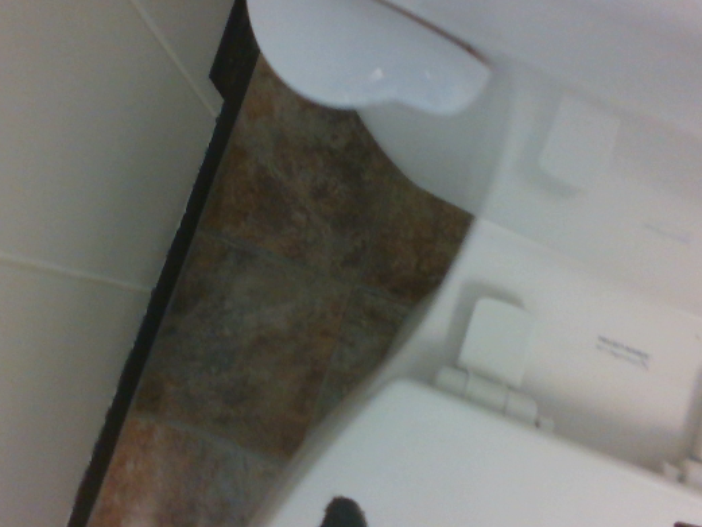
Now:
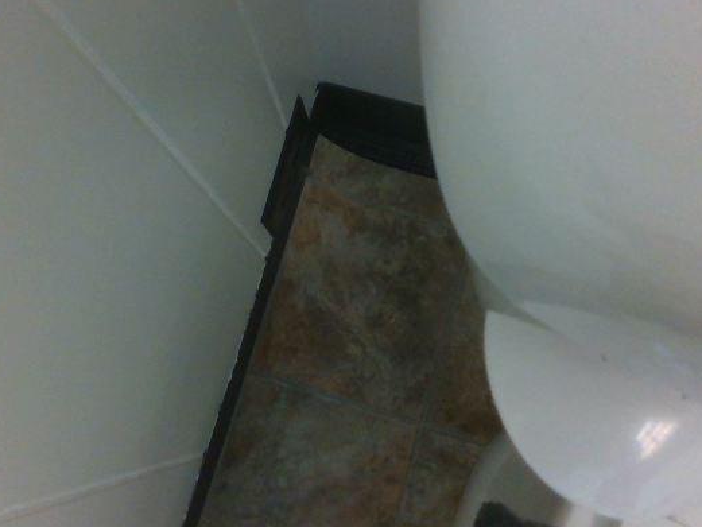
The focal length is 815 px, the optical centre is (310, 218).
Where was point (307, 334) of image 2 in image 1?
[257, 200]
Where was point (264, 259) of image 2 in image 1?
[214, 119]
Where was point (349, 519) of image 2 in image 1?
[285, 365]
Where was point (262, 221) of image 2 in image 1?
[210, 77]
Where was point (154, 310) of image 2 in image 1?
[91, 119]
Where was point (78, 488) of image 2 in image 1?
[16, 258]
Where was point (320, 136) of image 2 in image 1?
hidden
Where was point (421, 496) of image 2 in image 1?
[351, 348]
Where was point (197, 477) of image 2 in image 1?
[144, 312]
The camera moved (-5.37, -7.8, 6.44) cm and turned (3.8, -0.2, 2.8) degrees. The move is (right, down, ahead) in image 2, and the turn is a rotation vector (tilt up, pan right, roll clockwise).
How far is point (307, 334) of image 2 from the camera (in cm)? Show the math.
Match in image 1: (257, 200)
Lens distortion: small
Corrected for the turn = (257, 200) rotated by (-3.8, 0.2, -2.8) degrees = (260, 257)
Shift in y = 257 - 334 = -77 px
Pixels from centre = 257 - 218 = 39 px
Depth = (focal length * move down - pixels from centre * move ahead) / shift = (815 * (-7.8) - 39 * 6.44) / (-77) = (-6357 - 251.16) / (-77) = -6608.16 / (-77) = 85.8 cm
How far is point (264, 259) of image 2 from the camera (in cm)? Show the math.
Match in image 1: (214, 119)
Lens distortion: small
Corrected for the turn = (214, 119) rotated by (-3.8, 0.2, -2.8) degrees = (214, 178)
Shift in y = 178 - 259 = -81 px
Pixels from centre = 178 - 218 = -40 px
Depth = (focal length * move down - pixels from centre * move ahead) / shift = (815 * (-7.8) - (-40) * 6.44) / (-81) = (-6357 - (-257.6)) / (-81) = -6099.4 / (-81) = 75.3 cm
